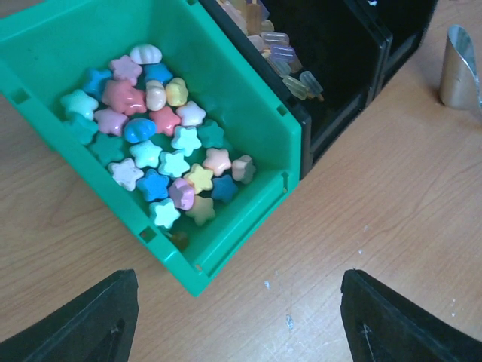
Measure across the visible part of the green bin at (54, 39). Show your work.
Actual size ≈ 12.4 cm
Edges: (80, 175), (226, 37)
Size in pixels = √((226 - 80)² + (175 - 37)²) = 201 px
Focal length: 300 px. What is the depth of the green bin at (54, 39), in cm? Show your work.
Depth = focal length · actual size / size in pixels = 300 · 12.4 / 201 = 18.5 cm
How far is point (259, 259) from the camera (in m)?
0.251
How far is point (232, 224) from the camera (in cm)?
19.9
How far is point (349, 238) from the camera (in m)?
0.289
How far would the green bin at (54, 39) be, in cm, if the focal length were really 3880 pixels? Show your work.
Depth = focal length · actual size / size in pixels = 3880 · 12.4 / 201 = 239.4 cm
